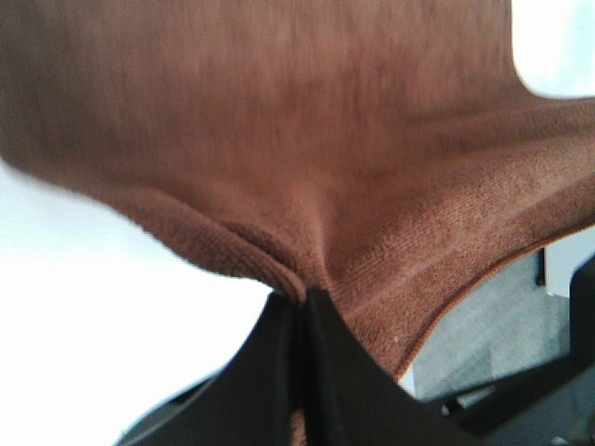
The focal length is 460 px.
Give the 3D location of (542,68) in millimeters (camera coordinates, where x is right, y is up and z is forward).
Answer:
(191, 104, 360)

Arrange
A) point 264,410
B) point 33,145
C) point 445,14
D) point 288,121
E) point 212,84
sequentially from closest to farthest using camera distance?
point 264,410
point 33,145
point 212,84
point 288,121
point 445,14

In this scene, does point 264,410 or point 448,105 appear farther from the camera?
point 448,105

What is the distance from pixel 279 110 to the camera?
0.738 ft

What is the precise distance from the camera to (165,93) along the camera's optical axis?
189 millimetres

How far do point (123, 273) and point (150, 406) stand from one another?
64mm

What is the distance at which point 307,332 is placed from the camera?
3.85 inches

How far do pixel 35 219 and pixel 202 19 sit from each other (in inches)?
4.07

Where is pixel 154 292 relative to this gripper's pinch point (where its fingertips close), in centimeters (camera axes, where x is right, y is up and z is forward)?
(-6.1, -0.7, 8.0)

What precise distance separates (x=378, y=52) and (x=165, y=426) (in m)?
0.236

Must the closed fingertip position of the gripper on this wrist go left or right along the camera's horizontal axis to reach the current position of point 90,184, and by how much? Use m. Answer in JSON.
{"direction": "left", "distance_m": 0.078}

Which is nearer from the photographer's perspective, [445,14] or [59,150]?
[59,150]

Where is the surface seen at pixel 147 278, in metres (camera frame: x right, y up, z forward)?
(-0.064, -0.032, 0.198)

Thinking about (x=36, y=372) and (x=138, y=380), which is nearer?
(x=36, y=372)

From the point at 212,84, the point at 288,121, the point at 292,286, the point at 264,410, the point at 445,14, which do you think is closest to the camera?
the point at 264,410

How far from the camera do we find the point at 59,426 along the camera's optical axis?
0.185 meters

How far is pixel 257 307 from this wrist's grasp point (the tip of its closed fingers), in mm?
117

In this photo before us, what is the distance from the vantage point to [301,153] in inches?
9.20

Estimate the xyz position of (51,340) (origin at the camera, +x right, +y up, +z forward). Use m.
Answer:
(-0.094, -0.053, 0.179)

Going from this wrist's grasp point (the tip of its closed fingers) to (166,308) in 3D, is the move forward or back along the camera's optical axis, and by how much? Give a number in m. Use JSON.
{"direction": "forward", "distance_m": 0.084}

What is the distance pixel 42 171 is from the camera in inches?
6.61

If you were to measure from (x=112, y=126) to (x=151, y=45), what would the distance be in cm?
3.6

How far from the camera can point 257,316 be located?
0.235m

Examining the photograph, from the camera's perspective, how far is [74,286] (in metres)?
0.181

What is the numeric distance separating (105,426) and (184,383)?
0.118 ft

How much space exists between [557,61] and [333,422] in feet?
1.300

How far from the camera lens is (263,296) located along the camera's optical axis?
0.236 m
